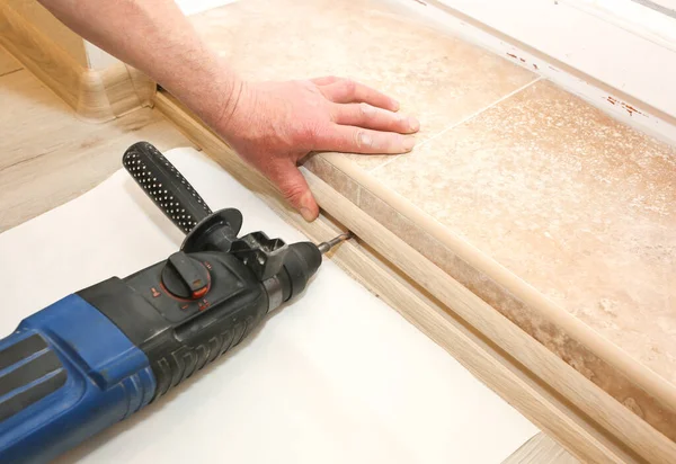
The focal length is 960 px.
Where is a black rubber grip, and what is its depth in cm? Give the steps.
Position in the image: (165, 186)
Edges: (130, 146), (198, 222)
Size in the image = √((198 - 130)² + (222 - 146)²) = 102 px
Actual size ≈ 10.0 cm
Depth = focal length × actual size / size in the image = 960 × 10.0 / 102 = 94.1 cm
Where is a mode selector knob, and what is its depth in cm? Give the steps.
Position in the image: (185, 277)
Edges: (167, 261), (205, 293)
Size in the image = √((205 - 167)² + (293 - 261)²) = 50 px
Actual size ≈ 4.3 cm
Depth = focal length × actual size / size in the image = 960 × 4.3 / 50 = 82.6 cm
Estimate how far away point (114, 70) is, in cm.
116.1
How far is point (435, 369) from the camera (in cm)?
90.0
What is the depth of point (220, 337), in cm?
85.1
